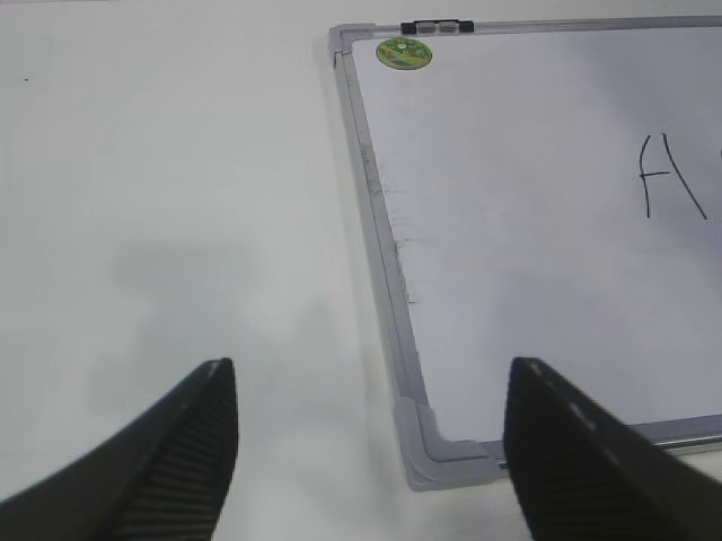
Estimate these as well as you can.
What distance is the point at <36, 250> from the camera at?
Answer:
14.9 in
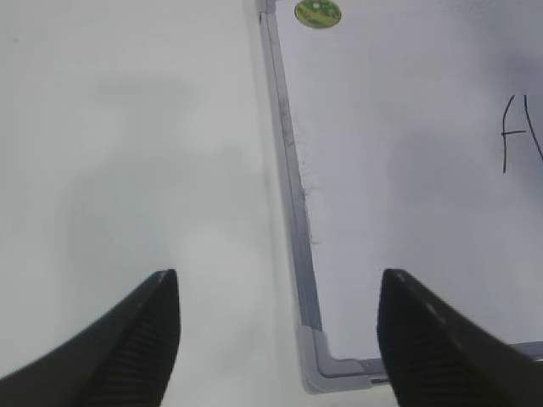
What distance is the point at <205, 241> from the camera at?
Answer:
13.9 in
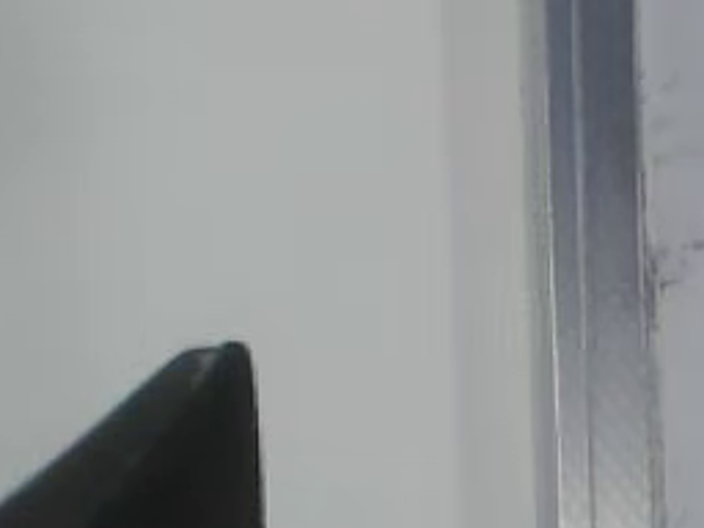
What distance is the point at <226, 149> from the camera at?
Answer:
9.1 in
